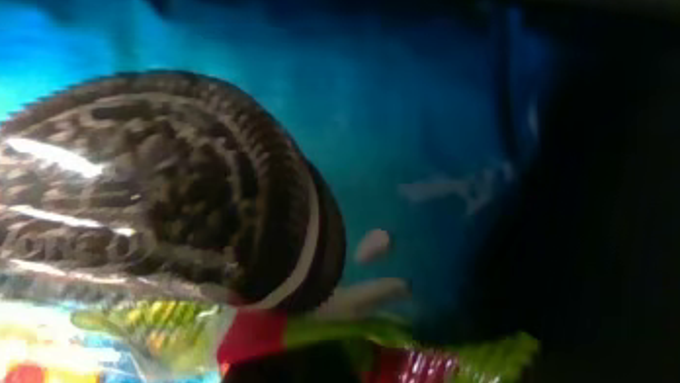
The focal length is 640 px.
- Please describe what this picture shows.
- The picture is a blurry close-up of a shiny blue packet printed with a dark, cream-filled sandwich biscuit, with colourful red, green and yellow packaging along the bottom and a dark area on the right.
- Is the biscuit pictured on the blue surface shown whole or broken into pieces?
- The visible part of the biscuit is shown unbroken.
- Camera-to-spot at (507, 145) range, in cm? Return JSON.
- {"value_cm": 8}
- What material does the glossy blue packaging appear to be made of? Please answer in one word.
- Plastic
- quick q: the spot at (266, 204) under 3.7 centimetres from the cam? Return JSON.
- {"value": false}
